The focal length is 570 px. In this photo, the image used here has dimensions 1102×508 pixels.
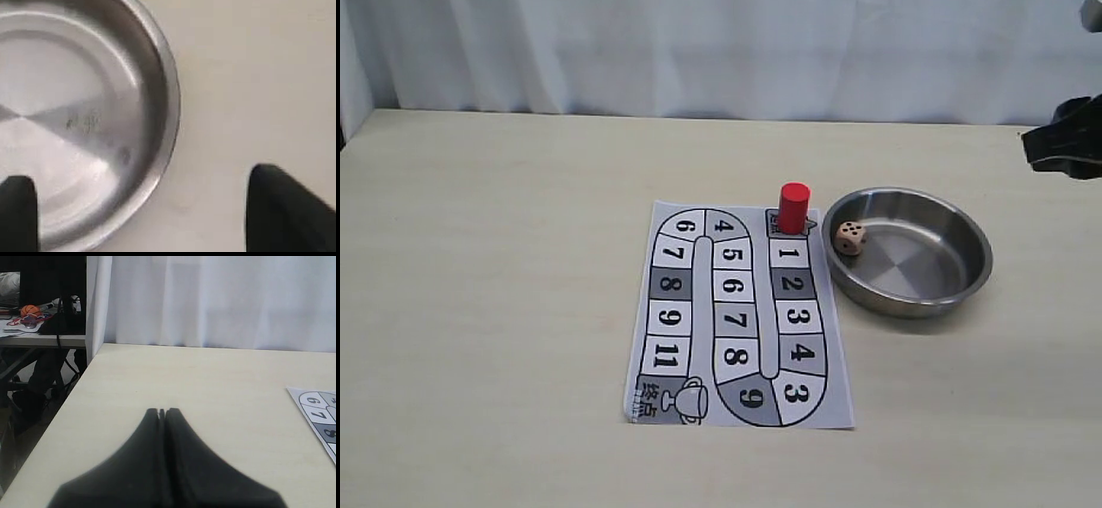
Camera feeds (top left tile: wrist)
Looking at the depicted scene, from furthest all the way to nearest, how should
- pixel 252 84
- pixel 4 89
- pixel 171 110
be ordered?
pixel 252 84
pixel 4 89
pixel 171 110

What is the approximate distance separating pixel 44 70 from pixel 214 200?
0.422ft

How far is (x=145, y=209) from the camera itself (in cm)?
33.6

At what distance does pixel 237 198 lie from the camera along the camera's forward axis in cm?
34.5

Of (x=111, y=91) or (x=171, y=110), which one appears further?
(x=111, y=91)

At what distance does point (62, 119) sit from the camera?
0.343m

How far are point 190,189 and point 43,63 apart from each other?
0.388ft

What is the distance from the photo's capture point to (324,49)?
0.381 metres

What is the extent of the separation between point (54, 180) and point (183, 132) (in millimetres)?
83

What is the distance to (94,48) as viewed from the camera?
357mm

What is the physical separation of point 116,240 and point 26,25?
0.145 meters

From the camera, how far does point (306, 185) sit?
0.353 meters

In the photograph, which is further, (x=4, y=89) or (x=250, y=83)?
(x=250, y=83)

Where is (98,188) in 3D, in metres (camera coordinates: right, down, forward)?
(-0.040, 0.036, 0.333)

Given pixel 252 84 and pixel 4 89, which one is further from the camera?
pixel 252 84

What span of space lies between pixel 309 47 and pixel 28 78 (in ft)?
0.596

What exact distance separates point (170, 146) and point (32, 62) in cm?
10.8

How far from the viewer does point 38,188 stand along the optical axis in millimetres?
330

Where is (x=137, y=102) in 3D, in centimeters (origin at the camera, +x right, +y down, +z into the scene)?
(-1.9, -1.5, 35.0)

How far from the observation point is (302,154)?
0.358m

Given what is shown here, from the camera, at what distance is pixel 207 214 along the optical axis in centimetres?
34.0

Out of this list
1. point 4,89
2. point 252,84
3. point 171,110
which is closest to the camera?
point 171,110

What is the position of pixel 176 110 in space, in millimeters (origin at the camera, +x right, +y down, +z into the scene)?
(5, -9, 312)
